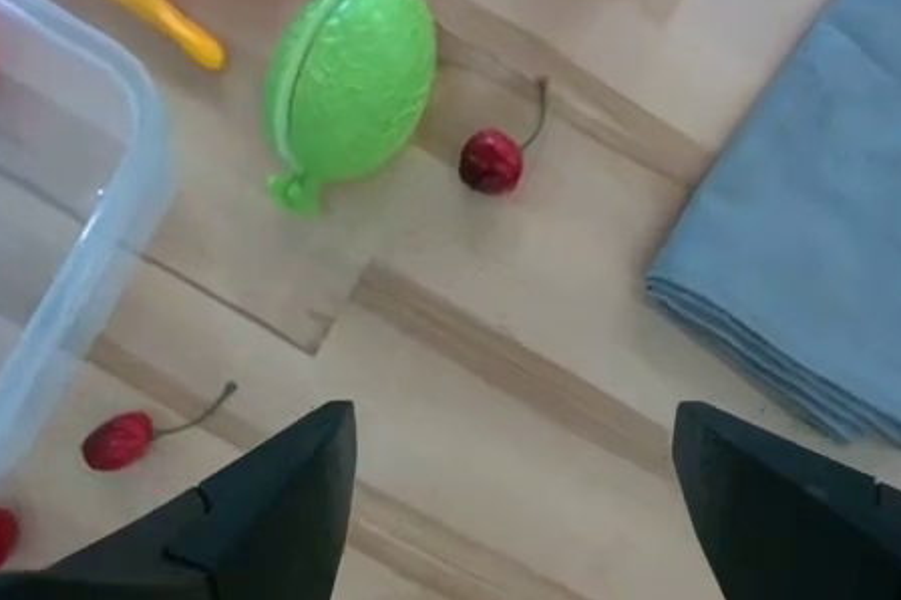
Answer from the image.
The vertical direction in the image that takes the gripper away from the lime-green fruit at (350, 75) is down.
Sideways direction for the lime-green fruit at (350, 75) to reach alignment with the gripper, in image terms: right.
